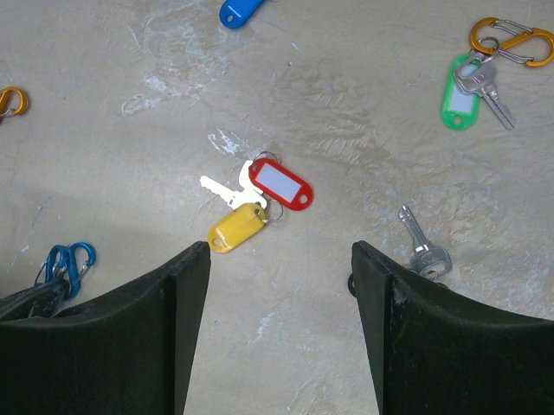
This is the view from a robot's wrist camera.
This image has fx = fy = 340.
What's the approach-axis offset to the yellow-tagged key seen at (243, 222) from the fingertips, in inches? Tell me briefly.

Still 2.5 inches.

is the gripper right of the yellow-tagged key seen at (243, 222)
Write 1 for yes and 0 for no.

1

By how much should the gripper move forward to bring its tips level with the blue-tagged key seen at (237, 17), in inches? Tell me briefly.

About 6.9 inches along the axis.

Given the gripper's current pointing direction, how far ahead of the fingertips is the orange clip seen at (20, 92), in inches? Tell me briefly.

6.4 inches ahead.

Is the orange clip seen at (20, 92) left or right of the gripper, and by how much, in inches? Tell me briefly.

Close to 8.2 inches to the left.

